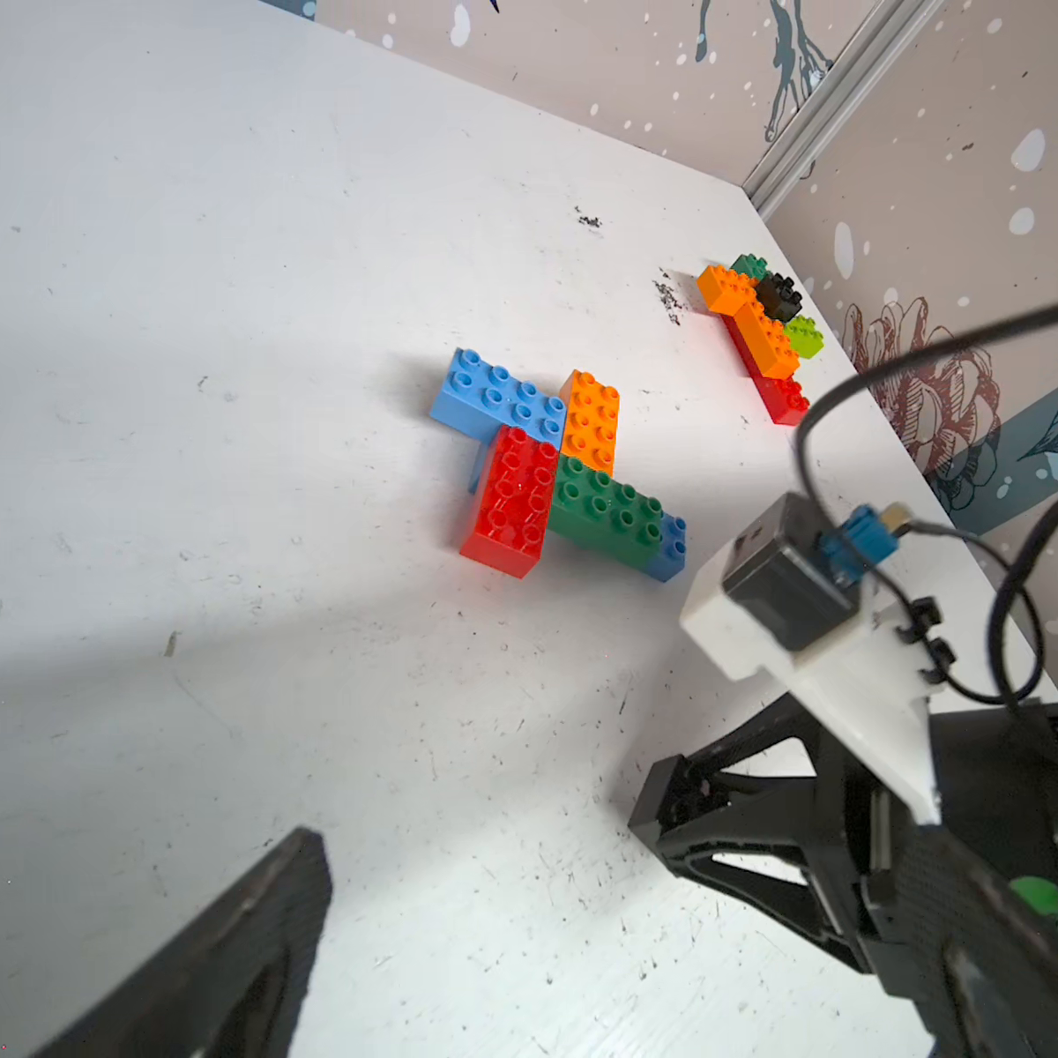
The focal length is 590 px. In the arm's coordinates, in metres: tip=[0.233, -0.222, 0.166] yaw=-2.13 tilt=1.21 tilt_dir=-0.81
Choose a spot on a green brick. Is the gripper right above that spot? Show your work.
Green brick: at (607, 516)
Spot straight below the gripper: (360, 937)
Gap right in the picture ~ 0.069 m
Gap up in the picture ~ 0.168 m
Picture right, in the arm's axes = (cos(yaw), sin(yaw)) = (cos(-2.13), sin(-2.13)) = (-0.531, -0.848)
Picture up, in the arm's axes = (-sin(yaw), cos(yaw)) = (0.848, -0.531)
Move = gap right * picture right + gap up * picture up = 0.069 * (-0.531, -0.848) + 0.168 * (0.848, -0.531) = (0.106, -0.148) m
Goal = tip + move = (0.233, -0.222) + (0.106, -0.148) = (0.339, -0.370) m
Distance to move = sqrt(0.106**2 + (-0.148)**2) = 0.182 m
Lined up (within 0.02 m)? 0.182 >= 0.02, so no
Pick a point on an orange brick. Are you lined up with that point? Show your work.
Orange brick: at (595, 402)
Spot straight below the gripper: (360, 937)
Gap right in the picture ~ 0.058 m
Gap up in the picture ~ 0.238 m
Picture right, in the arm's axes = (cos(yaw), sin(yaw)) = (cos(-2.13), sin(-2.13)) = (-0.531, -0.848)
Picture up, in the arm's axes = (-sin(yaw), cos(yaw)) = (0.848, -0.531)
Move = gap right * picture right + gap up * picture up = 0.058 * (-0.531, -0.848) + 0.238 * (0.848, -0.531) = (0.171, -0.176) m
Goal = tip + move = (0.233, -0.222) + (0.171, -0.176) = (0.404, -0.398) m
Distance to move = sqrt(0.171**2 + (-0.176)**2) = 0.245 m
Lined up (within 0.02 m)? 0.245 >= 0.02, so no
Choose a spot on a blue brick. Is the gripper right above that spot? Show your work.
Blue brick: at (484, 402)
Spot straight below the gripper: (360, 937)
Gap right in the picture ~ -0.004 m
Gap up in the picture ~ 0.200 m
Picture right, in the arm's axes = (cos(yaw), sin(yaw)) = (cos(-2.13), sin(-2.13)) = (-0.531, -0.848)
Picture up, in the arm's axes = (-sin(yaw), cos(yaw)) = (0.848, -0.531)
Move = gap right * picture right + gap up * picture up = -0.004 * (-0.531, -0.848) + 0.200 * (0.848, -0.531) = (0.172, -0.103) m
Goal = tip + move = (0.233, -0.222) + (0.172, -0.103) = (0.405, -0.325) m
Distance to move = sqrt(0.172**2 + (-0.103)**2) = 0.200 m
Lined up (within 0.02 m)? 0.200 >= 0.02, so no
